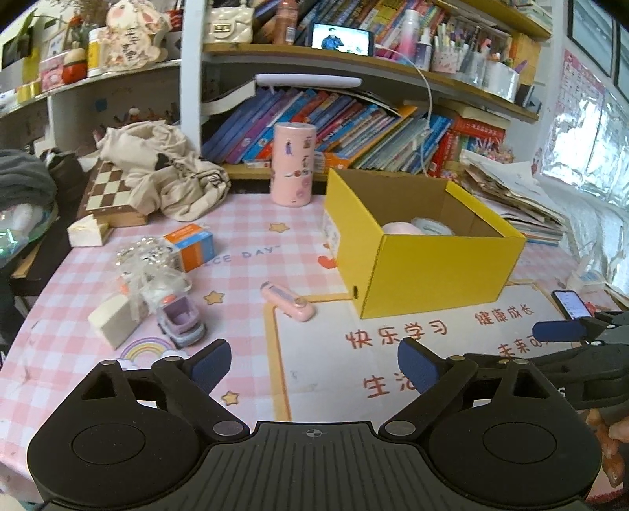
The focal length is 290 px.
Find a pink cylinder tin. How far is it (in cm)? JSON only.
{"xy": [293, 163], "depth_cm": 54.0}
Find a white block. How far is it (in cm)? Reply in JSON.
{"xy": [116, 319], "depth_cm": 26.7}
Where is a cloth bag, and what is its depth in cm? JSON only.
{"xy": [165, 168], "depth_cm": 47.3}
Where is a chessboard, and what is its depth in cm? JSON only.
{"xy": [107, 188], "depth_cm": 45.5}
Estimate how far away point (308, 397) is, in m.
0.27
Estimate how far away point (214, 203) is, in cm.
55.4
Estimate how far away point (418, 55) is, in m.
0.52
